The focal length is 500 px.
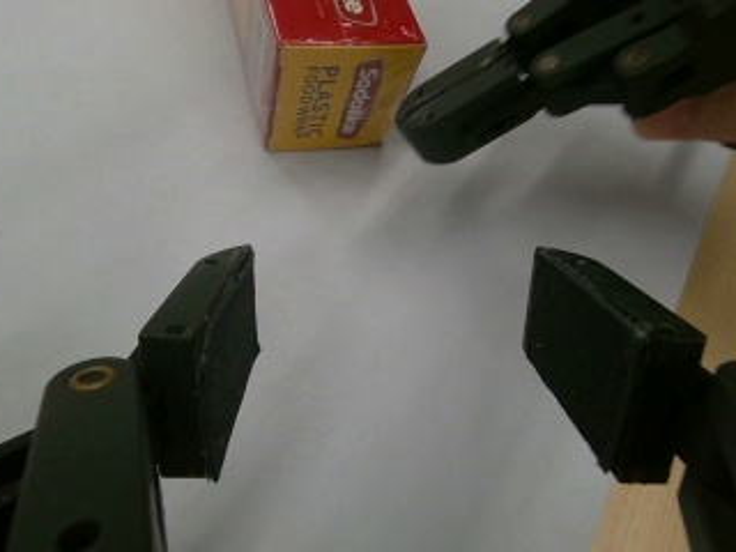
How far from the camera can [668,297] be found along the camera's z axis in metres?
0.22

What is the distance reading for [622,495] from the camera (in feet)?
0.65

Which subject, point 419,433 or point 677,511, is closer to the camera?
point 419,433

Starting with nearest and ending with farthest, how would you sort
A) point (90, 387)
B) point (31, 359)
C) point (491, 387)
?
point (90, 387) < point (31, 359) < point (491, 387)

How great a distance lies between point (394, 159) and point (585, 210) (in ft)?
0.30

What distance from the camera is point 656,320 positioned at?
0.245ft

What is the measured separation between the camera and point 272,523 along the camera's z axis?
14.5cm

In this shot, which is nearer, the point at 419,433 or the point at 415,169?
the point at 419,433

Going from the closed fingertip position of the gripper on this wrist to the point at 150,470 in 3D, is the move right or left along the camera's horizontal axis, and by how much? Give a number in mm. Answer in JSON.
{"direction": "left", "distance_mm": 29}

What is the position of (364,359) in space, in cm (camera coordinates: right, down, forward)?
(-0.1, 2.9, 17.3)

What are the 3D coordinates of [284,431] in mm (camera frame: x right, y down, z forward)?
(-27, 49, 156)

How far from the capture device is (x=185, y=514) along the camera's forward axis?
0.14 meters

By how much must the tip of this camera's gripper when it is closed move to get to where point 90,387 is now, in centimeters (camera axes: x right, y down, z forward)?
(-4.3, 1.3, -4.5)

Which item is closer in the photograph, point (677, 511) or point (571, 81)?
point (571, 81)

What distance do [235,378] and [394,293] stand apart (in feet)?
0.34

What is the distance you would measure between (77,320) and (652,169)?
264mm

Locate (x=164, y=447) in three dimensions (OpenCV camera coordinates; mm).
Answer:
(-31, 26, 75)

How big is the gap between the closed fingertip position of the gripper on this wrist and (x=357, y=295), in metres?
0.07

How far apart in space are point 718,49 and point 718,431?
0.349 ft

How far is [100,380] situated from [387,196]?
151mm

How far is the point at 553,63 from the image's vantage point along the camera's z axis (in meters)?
0.15

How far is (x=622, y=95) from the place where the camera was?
0.14 m

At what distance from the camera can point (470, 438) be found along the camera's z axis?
0.17m

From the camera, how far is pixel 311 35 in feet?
0.52

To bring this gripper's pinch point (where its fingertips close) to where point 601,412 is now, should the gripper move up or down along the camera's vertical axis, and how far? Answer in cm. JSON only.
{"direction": "down", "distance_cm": 2.0}

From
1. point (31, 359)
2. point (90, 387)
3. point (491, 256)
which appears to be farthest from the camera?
point (491, 256)

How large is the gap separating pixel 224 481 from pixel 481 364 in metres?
0.10
